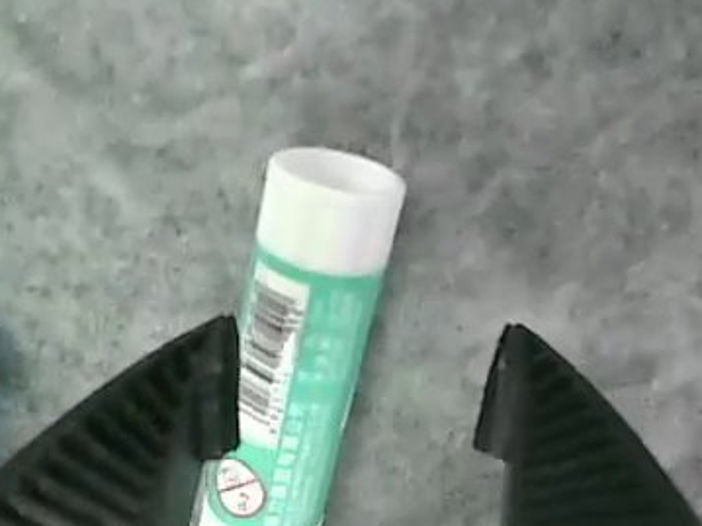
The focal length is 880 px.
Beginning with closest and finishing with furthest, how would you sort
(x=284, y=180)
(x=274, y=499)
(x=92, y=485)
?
(x=92, y=485)
(x=284, y=180)
(x=274, y=499)

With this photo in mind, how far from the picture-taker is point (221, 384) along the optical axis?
118 mm

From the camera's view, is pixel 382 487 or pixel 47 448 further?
pixel 382 487

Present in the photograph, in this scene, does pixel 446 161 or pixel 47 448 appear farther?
pixel 446 161

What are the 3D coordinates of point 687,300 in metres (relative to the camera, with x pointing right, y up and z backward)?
(0.054, -0.006, -0.144)

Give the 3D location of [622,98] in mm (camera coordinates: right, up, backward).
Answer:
(40, 24, -131)

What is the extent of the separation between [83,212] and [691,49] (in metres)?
0.094

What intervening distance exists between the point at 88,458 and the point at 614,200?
8.6 cm

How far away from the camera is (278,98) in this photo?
5.12 inches

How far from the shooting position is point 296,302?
126 mm

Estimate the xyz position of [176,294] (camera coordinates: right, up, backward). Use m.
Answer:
(-0.028, -0.005, -0.142)

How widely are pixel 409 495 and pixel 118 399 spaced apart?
67mm

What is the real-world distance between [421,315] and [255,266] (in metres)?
0.031

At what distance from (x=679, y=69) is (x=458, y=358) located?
5.7cm

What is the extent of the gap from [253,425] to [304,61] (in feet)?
0.184

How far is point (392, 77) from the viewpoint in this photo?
0.129m

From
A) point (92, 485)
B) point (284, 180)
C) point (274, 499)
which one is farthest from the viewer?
point (274, 499)

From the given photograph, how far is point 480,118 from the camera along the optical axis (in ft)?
0.434

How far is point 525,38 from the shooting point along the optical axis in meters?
0.128

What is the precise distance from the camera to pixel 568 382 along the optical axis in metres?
0.117

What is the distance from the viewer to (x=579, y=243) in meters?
0.140

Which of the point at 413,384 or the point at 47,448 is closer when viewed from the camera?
the point at 47,448

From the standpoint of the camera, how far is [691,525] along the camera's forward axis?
9.5 centimetres
